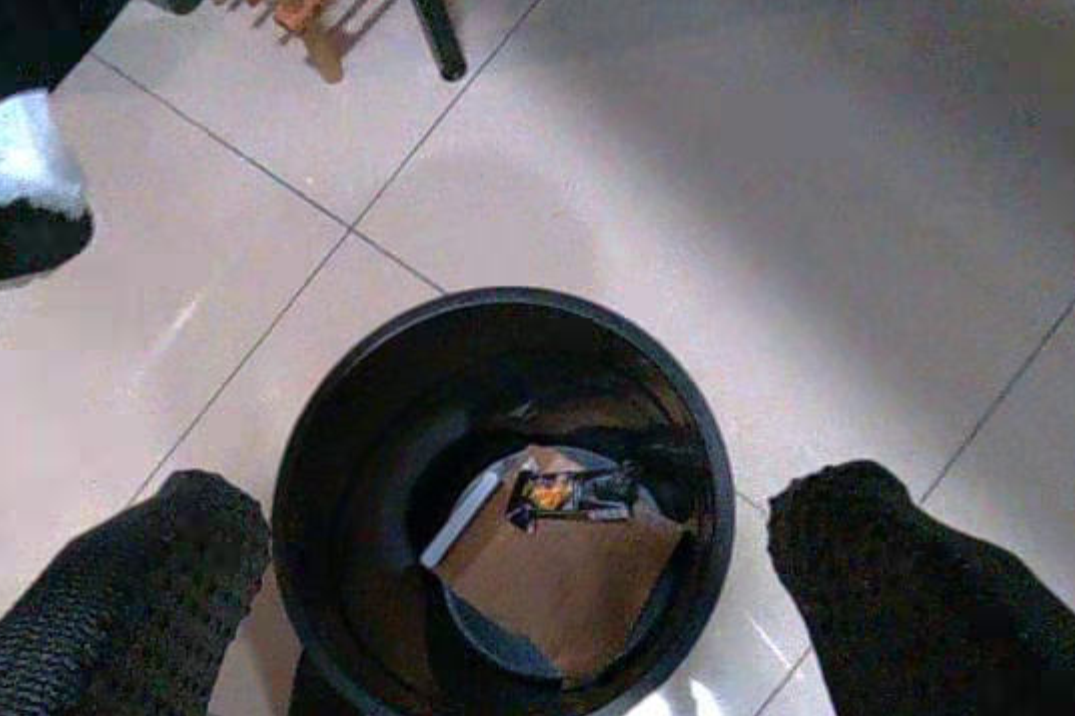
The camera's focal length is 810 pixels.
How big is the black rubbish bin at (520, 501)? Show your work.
Real span ≈ 24.6 cm
Endpoints: (336, 686), (668, 355)
Apparent span = √((668 − 336)² + (686 − 355)²) = 469 px
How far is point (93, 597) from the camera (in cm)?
6.9
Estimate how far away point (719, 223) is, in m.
0.681
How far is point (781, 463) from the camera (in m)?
0.621
